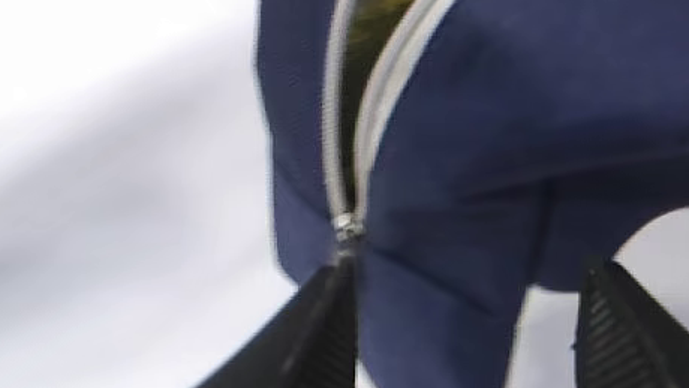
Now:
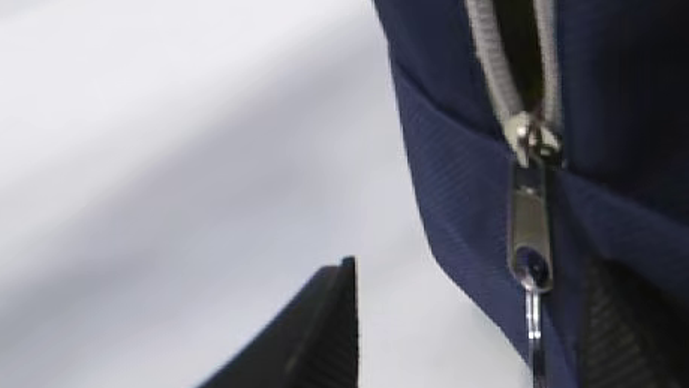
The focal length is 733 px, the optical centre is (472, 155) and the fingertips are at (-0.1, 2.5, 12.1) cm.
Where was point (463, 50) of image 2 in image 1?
[319, 172]
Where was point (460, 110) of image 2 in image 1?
[312, 201]
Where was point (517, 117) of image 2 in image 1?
[344, 215]
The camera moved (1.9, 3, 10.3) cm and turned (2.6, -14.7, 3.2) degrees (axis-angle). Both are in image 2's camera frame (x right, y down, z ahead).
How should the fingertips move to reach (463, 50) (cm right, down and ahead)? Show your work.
Match in image 1: (319, 172)
Lens distortion: small
With the camera's turn undone = (319, 172) rotated by (-2.6, 14.7, -3.2) degrees = (511, 208)
Shift in y = 208 − 50 = 158 px
Pixels from centre = 208 − 155 = 53 px
Depth = (focal length × move down − pixels from centre × move ahead) ÷ shift = (733 × 3 − 53 × 10.3) ÷ 158 = (2199 − 545.9) ÷ 158 = 1653.1 ÷ 158 = 10.5 cm
Right of the camera = (x − centre x) × depth ÷ focal length = (463 − 472) × 10.5 ÷ 733 = -0.1 cm
Down from the camera = (y − centre y) × depth ÷ focal length = (50 − 155) × 10.5 ÷ 733 = -1.5 cm
Offset = (right, down, depth) − fingertips = (-0.1, -1.5, 10.5) − (-0.1, 2.5, 12.1) = (0.0, -4.0, -1.6) cm
Between the fingers? no
